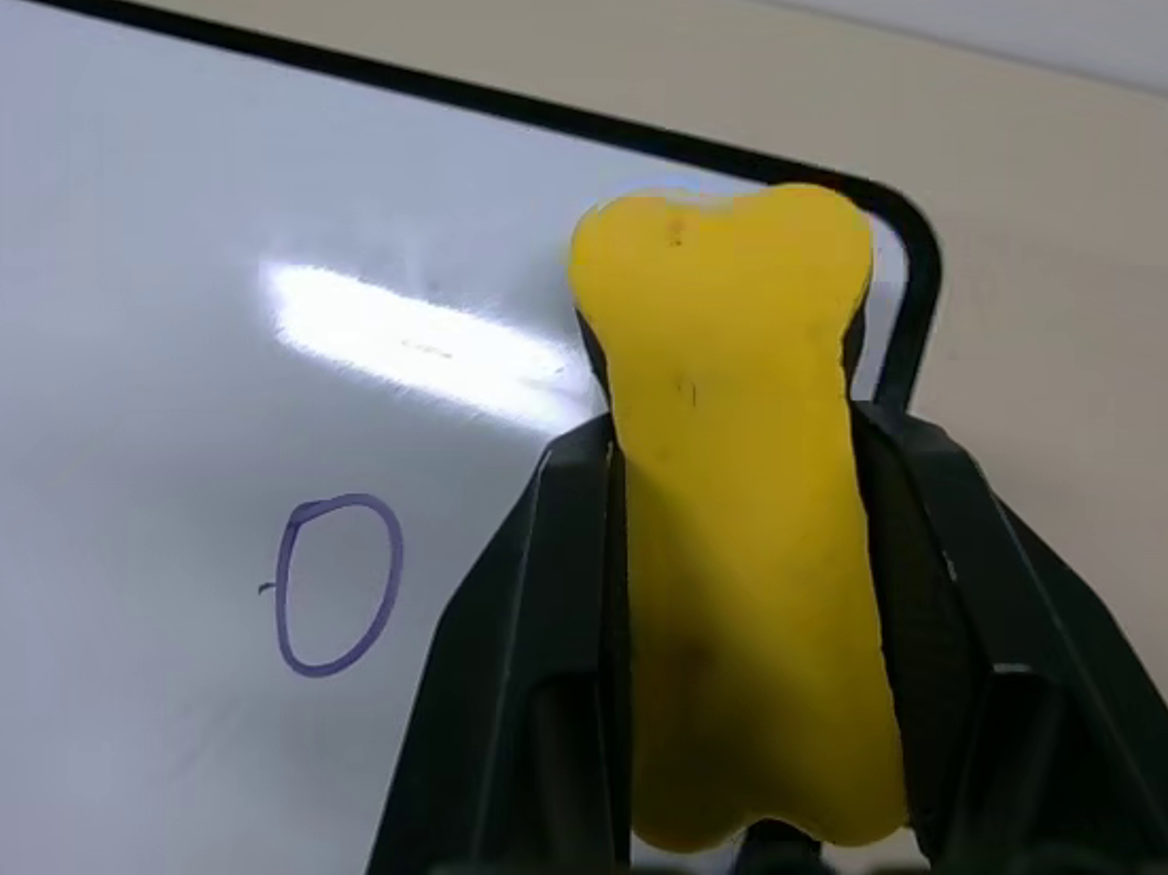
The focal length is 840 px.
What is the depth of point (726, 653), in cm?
8.1
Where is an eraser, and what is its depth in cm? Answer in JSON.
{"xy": [732, 494], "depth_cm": 8.6}
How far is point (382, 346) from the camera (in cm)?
13.2
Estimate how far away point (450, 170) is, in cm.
13.8
